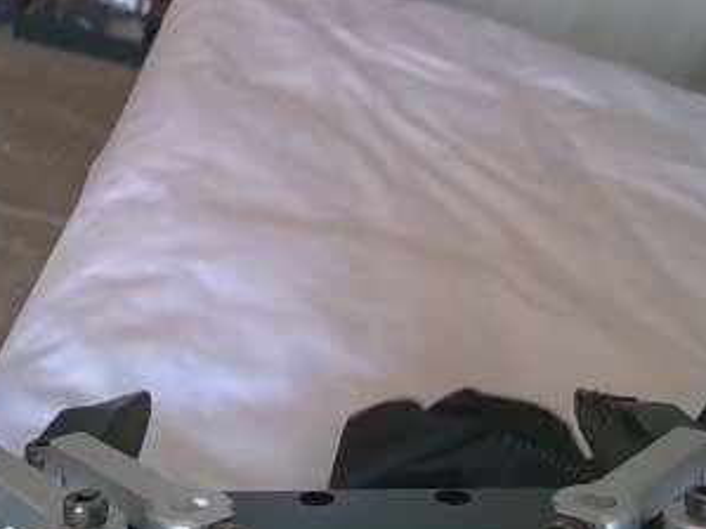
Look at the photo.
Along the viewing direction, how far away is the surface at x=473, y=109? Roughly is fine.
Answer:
Looks like 114 centimetres.
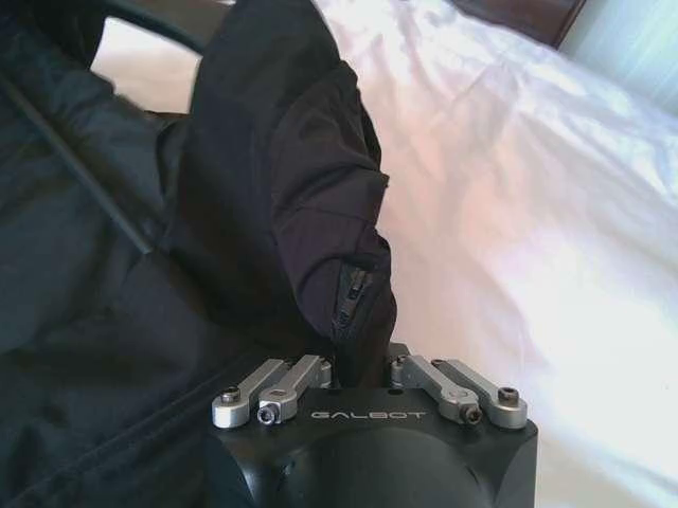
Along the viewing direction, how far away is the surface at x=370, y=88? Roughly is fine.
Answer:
Looks like 55 centimetres.
